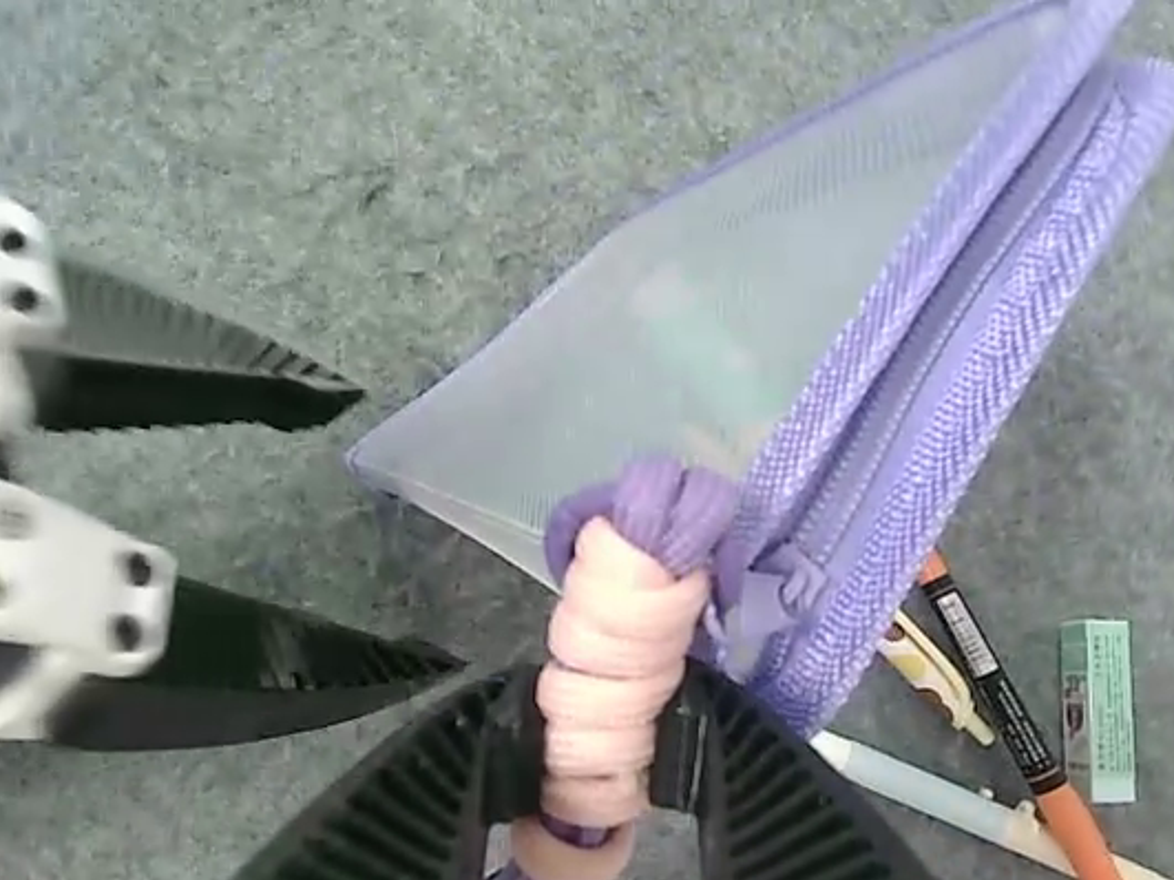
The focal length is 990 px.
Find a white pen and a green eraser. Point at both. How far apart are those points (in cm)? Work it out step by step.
White pen: pixel (980, 819), depth ≈ 32.1 cm
Green eraser: pixel (1097, 708), depth ≈ 32.6 cm
Difference across the image ≈ 5.3 cm
Depth difference = 32.6 - 32.1 = 0.5 cm
Distance = sqrt(difference across the image^2 + depth difference^2) = sqrt(5.3^2 + 0.5^2) = 5.3 cm
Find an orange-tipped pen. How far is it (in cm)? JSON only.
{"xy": [1000, 717], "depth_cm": 32.3}
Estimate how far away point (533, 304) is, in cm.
33.0
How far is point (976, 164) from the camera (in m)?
0.130
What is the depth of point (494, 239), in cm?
33.4
